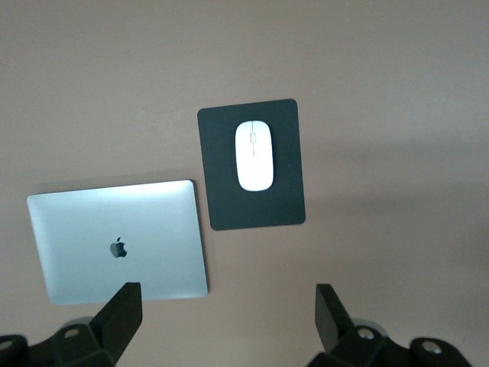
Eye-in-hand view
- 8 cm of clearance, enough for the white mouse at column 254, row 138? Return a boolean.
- True
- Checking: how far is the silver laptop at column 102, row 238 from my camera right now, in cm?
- 52.6 cm.
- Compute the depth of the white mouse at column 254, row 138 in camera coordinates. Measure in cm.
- 47.0 cm.
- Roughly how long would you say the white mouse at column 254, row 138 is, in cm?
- 11.2 cm.
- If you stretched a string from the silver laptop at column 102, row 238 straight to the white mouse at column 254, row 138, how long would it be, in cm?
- 32.3 cm.
